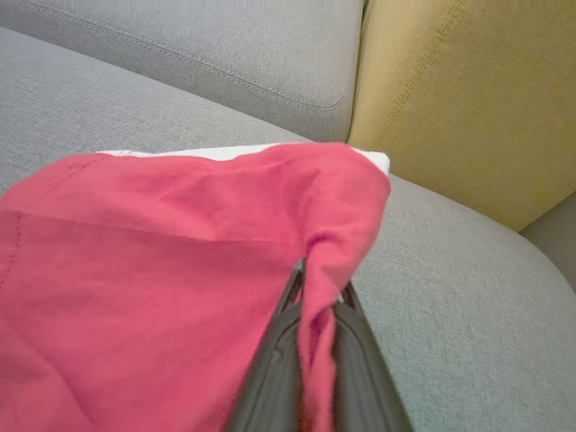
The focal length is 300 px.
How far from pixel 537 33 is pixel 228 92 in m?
0.337

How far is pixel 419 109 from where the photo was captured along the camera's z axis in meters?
0.308

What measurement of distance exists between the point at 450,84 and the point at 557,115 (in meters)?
0.109

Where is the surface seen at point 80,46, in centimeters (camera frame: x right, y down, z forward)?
(-25.4, -20.9, 37.8)

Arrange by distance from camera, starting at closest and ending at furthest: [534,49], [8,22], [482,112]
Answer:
[534,49], [482,112], [8,22]

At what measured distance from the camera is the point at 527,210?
1.169 ft

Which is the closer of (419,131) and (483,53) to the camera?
(483,53)

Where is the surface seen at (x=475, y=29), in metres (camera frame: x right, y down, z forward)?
(0.167, -0.166, 0.248)

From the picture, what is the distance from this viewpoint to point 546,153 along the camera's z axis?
0.295 m

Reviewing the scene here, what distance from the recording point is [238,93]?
40.0 centimetres

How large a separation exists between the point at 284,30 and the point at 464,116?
0.358 m

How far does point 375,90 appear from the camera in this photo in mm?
326

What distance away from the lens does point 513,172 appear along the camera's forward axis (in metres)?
0.319

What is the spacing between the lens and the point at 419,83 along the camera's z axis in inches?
11.55

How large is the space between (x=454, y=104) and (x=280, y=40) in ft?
1.000

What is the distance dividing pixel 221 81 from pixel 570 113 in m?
0.391

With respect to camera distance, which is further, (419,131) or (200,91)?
(200,91)

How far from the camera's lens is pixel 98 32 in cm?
38.0

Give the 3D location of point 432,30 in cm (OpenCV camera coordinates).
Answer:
(13.5, -17.3, 26.5)

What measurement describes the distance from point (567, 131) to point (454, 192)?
12.7 cm

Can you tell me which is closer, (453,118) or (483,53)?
(483,53)

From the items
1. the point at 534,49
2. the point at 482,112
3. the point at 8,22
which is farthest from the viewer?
the point at 8,22

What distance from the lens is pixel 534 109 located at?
26.9 cm
